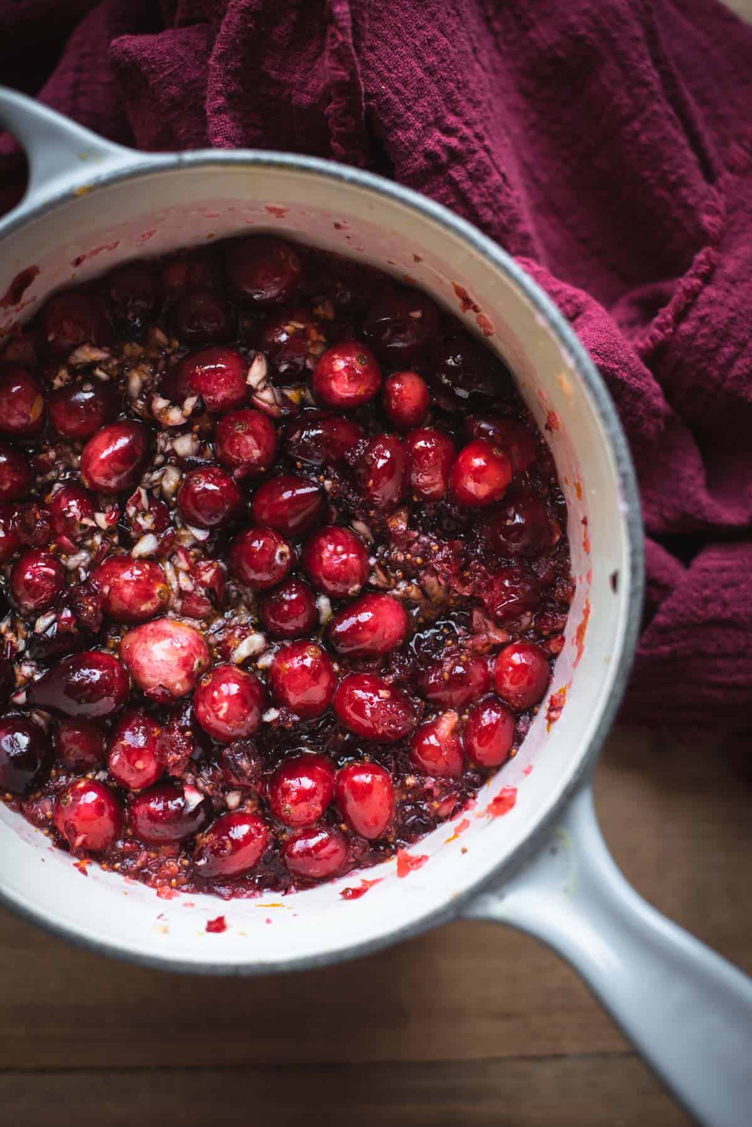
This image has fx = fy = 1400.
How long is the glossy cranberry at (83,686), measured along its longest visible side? Approximately 0.9 inches
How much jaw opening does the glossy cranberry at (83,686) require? Approximately 0.6 inches
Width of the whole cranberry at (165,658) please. Approximately 0.7 inches
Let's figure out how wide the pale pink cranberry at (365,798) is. Approximately 0.5 inches
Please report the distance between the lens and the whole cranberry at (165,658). Approximately 11.9 inches
